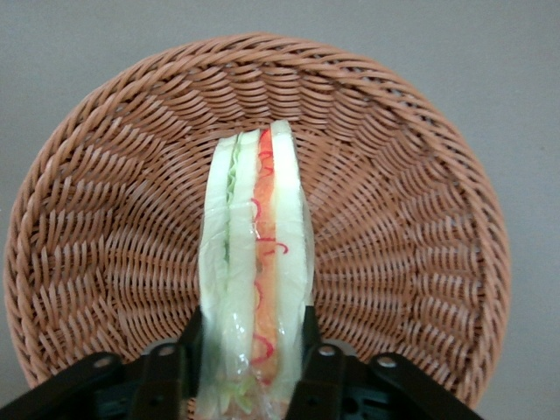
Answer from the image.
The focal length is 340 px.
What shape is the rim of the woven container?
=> The rim is round.
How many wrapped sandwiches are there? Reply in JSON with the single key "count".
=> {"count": 1}
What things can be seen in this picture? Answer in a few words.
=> A wrapped sandwich, a wicker basket, black gripper fingers
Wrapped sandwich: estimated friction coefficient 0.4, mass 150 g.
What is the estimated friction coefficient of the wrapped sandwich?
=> The wrapped sandwich's estimated friction coefficient is 0.4.
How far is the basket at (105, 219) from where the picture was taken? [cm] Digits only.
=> 23.0
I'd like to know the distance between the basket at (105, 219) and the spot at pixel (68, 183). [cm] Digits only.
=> 3.9
